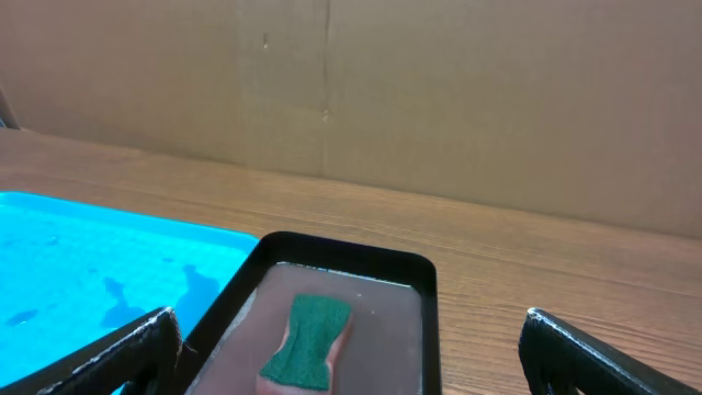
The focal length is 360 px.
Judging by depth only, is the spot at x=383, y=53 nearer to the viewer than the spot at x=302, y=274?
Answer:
No.
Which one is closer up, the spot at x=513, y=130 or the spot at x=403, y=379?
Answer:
The spot at x=403, y=379.
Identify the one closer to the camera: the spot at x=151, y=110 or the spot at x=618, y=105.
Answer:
The spot at x=618, y=105.
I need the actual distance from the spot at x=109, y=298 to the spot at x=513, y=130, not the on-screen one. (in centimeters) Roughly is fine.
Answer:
57 cm.
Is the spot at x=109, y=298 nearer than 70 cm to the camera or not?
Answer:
Yes.
